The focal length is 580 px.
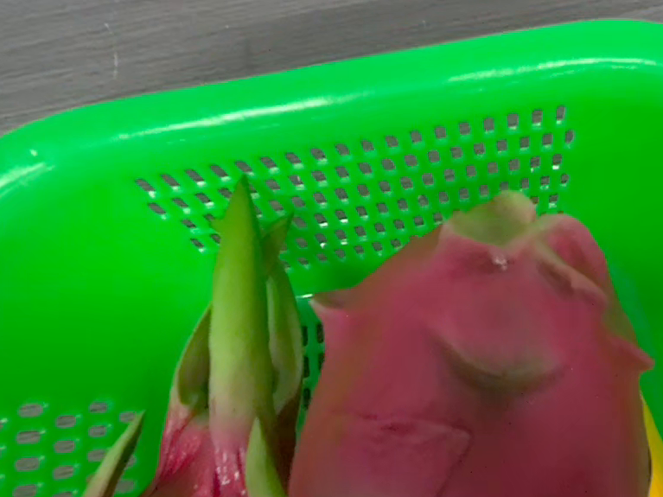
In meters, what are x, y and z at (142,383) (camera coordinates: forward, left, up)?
(0.240, 0.063, -0.045)

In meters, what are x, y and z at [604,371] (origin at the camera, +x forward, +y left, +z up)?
(0.109, -0.055, -0.024)

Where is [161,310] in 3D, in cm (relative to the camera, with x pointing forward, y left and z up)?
(23.4, 5.6, -2.0)

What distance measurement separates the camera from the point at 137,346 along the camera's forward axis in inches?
9.19

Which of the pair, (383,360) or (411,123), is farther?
(411,123)

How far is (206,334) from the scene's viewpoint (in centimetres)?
19.6

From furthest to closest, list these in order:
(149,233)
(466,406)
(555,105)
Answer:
(149,233), (555,105), (466,406)

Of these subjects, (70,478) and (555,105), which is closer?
(555,105)

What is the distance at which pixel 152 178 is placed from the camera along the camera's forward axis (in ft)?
0.614

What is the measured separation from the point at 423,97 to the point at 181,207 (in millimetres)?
85

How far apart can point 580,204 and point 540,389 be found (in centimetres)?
11.0

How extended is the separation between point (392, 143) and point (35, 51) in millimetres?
223

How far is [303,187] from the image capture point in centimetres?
19.0

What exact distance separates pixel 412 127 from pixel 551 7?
0.140 metres

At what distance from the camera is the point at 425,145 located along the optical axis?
0.568 ft

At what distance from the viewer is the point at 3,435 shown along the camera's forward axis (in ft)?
0.663

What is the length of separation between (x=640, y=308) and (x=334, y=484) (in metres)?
0.151

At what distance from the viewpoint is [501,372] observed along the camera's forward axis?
10.5 cm

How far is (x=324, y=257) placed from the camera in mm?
224

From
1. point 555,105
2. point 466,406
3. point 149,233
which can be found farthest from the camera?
point 149,233

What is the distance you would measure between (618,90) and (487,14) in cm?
13.3

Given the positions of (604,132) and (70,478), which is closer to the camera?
(604,132)

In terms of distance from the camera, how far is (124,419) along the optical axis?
0.236 meters
